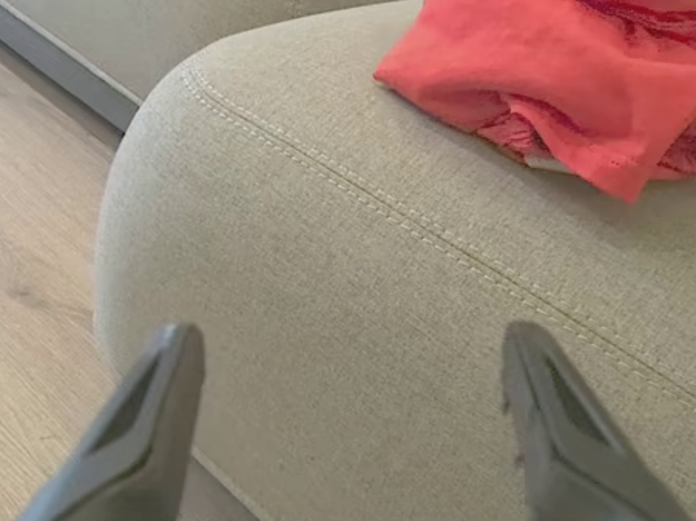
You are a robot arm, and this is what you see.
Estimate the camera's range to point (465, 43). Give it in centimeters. 37.1 centimeters.
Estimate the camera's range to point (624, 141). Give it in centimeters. 31.9 centimeters.
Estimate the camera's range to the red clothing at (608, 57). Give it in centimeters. 31.7 centimeters.
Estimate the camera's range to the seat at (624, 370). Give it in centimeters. 30.8 centimeters.
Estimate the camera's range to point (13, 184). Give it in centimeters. 88.0 centimeters.
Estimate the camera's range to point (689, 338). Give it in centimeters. 31.0 centimeters.
